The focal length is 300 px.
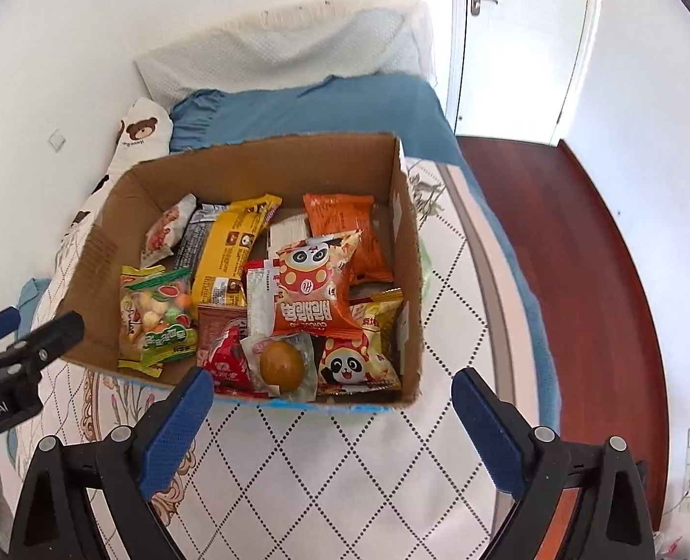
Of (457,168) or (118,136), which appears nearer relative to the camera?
(457,168)

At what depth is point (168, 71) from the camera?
1.113 metres

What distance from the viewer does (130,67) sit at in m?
0.991

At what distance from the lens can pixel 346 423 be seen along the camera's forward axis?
0.852ft

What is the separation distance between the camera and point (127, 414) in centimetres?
27.9

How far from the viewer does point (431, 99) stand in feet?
3.649

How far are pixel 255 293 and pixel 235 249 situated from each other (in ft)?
0.191

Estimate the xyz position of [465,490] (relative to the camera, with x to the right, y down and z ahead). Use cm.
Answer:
(12.2, 20.6, 22.8)

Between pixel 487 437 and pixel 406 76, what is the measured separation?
61.47 inches

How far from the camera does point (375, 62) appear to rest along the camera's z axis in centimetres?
118.9

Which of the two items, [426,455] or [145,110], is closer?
[426,455]

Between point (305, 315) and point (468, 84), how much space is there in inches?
69.29

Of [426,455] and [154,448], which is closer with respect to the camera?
[154,448]

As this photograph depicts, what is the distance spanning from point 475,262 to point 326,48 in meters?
1.370

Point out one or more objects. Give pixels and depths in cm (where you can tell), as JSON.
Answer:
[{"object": "open cardboard box", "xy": [103, 247], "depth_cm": 26.5}, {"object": "white door", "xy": [519, 42]}, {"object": "brown egg", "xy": [282, 366], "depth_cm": 24.8}, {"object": "red packet", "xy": [225, 359], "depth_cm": 23.7}, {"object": "white pillow", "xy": [284, 56], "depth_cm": 114.9}]

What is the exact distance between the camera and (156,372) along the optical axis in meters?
0.268

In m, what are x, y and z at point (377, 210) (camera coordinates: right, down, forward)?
(0.039, -0.084, 0.360)

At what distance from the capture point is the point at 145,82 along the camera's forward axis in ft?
3.693
